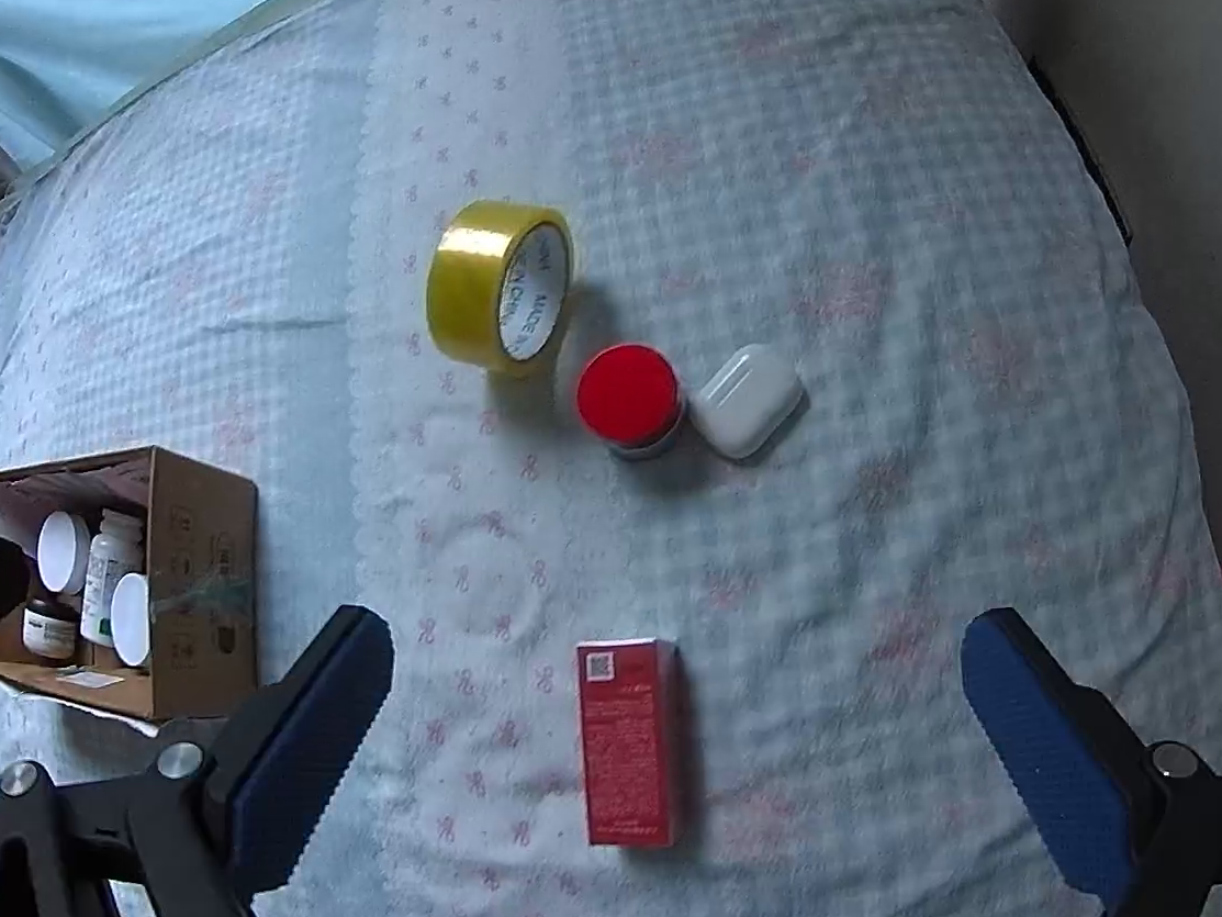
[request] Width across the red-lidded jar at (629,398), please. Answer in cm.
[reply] 5.3 cm.
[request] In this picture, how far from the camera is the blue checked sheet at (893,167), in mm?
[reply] 381 mm.
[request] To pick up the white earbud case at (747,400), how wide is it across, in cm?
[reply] 6.1 cm.
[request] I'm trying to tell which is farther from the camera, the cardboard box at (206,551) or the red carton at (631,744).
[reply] The cardboard box.
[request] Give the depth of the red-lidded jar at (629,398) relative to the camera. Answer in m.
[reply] 0.337 m.
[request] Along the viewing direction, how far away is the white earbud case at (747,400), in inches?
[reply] 13.7 in.
